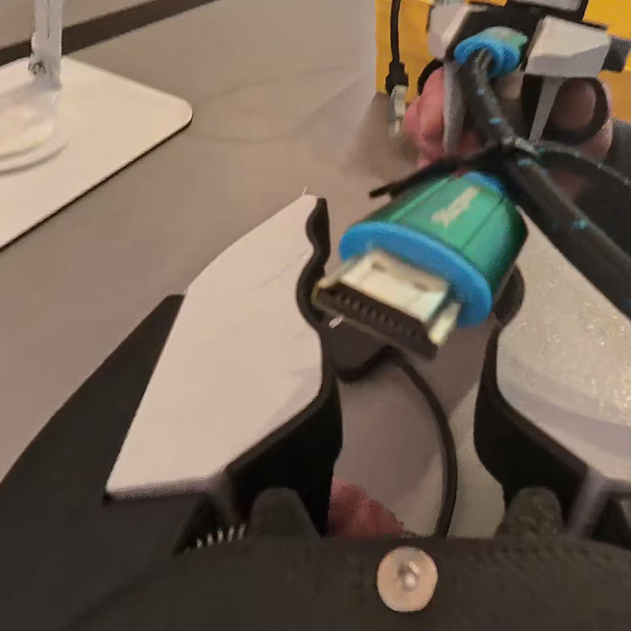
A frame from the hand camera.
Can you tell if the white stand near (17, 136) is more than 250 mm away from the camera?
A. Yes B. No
A
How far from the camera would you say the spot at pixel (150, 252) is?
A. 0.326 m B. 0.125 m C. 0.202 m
A
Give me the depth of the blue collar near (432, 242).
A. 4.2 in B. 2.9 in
B
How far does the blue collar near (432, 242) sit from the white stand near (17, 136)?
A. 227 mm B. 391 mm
B
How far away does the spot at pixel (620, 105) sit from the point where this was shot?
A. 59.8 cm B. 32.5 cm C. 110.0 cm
B
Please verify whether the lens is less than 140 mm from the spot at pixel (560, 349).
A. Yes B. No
A
